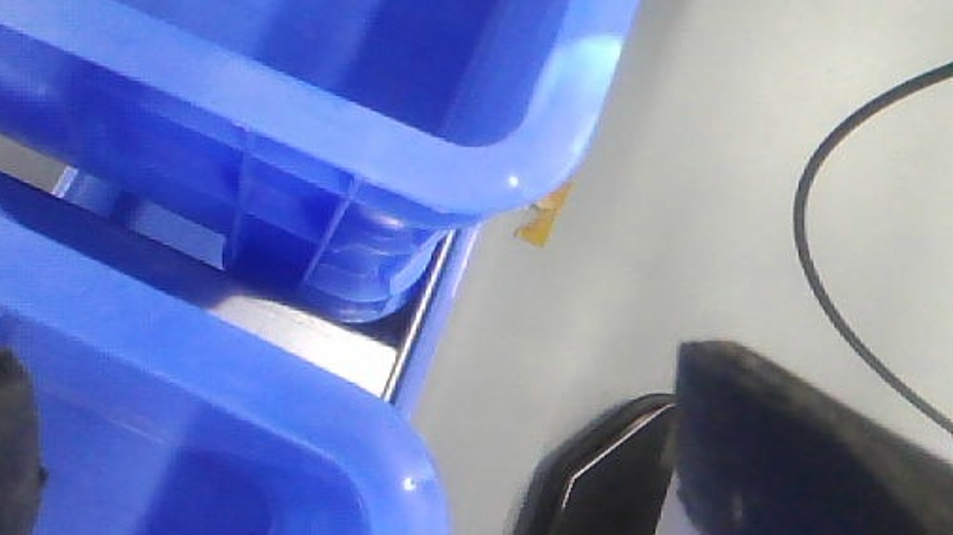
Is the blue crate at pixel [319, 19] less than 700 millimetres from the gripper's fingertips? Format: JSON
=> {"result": true}
